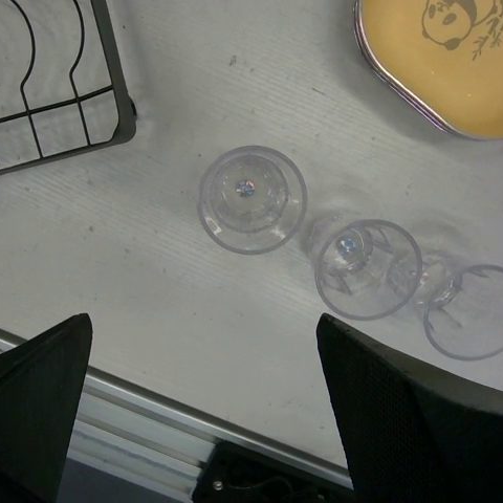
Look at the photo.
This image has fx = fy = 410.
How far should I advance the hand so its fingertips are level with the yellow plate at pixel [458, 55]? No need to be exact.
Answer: about 19 cm
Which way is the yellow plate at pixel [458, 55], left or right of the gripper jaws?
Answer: right
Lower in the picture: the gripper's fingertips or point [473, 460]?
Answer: point [473, 460]
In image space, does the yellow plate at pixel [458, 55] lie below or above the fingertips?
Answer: above
